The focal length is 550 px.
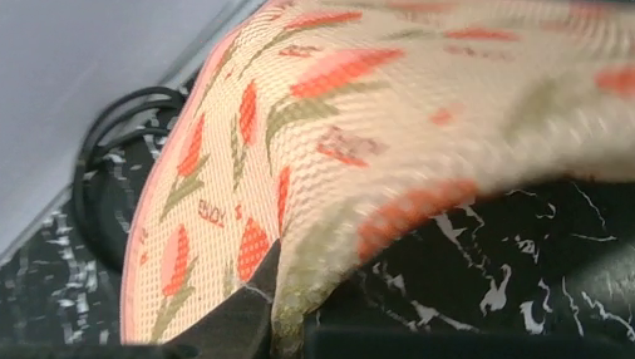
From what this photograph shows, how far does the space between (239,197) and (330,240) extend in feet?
0.249

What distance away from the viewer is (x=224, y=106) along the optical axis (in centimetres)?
18.9

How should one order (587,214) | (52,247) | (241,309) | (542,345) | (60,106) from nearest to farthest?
(542,345), (241,309), (587,214), (60,106), (52,247)

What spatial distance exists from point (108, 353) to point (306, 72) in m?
0.118

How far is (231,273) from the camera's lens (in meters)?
0.178

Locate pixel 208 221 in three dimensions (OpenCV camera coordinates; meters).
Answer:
(-0.039, 0.015, 0.196)

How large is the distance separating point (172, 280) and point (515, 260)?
0.479 feet

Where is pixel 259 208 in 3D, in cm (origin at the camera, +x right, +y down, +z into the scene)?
(-1.7, 0.9, 16.1)

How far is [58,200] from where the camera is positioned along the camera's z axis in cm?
45.3

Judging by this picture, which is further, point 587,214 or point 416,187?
point 587,214

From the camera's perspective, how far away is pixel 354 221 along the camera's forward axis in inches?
4.19

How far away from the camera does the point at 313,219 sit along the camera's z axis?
11.0 centimetres

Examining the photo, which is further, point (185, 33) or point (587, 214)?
point (185, 33)

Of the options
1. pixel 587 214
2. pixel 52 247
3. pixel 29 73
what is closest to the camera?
pixel 587 214

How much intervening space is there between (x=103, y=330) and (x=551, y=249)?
0.305 meters

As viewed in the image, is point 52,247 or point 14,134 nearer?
point 14,134

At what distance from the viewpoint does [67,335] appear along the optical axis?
0.407 meters

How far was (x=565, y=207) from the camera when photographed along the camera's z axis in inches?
9.03

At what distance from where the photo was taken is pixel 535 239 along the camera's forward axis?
0.766 feet

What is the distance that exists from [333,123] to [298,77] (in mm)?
26

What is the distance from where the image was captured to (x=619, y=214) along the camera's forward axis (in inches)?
8.54

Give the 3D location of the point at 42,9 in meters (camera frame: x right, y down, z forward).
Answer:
(-0.168, -0.104, 0.336)
